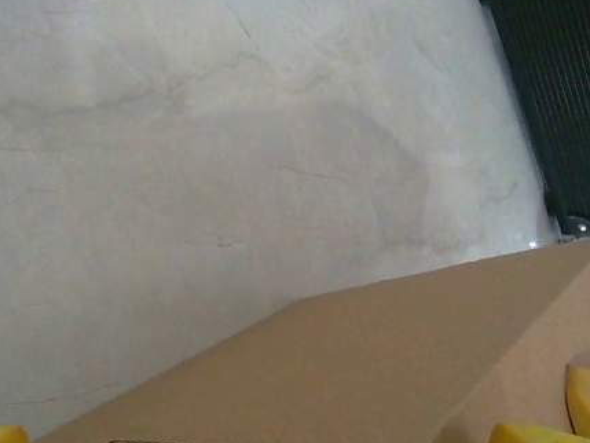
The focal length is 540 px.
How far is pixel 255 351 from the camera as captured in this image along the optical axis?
0.190m

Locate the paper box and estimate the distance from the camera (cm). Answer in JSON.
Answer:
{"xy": [372, 359], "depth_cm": 13.7}

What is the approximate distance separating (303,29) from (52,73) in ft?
0.533

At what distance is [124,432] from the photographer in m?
0.134

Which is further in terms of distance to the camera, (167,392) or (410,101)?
(410,101)

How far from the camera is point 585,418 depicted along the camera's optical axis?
12.7cm

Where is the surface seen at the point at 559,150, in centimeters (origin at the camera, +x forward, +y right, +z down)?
(54.1, 25.3, -6.7)

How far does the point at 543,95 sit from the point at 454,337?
1.496 ft

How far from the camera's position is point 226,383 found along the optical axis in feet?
0.516

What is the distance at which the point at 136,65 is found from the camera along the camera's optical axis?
0.758 feet

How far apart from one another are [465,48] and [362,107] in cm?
18.4

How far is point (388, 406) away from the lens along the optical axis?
0.340ft

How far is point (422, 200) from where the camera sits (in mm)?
396

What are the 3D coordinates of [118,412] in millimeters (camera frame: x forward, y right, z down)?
(166, -56, 61)

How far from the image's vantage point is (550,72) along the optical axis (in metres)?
0.511

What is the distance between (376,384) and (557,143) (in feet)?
1.618

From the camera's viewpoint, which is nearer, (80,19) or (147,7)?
(80,19)

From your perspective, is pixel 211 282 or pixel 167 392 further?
pixel 211 282
